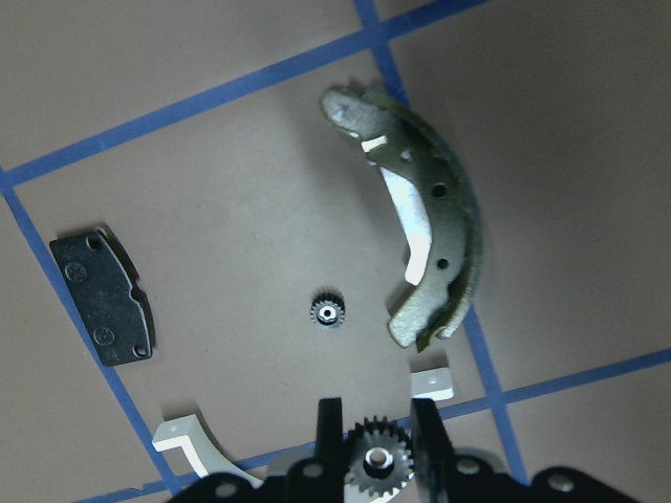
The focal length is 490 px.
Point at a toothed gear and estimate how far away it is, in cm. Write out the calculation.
Position in the image: (327, 311)
Edge pixels: (327, 293), (327, 328)
Apparent size = 328 − 293 = 35 px
Physical size ≈ 2.2 cm
Depth = focal length × physical size / apparent size = 490 × 2.2 / 35 = 30.8 cm
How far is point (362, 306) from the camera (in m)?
0.31
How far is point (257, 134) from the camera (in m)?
0.28
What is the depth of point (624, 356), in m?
0.31
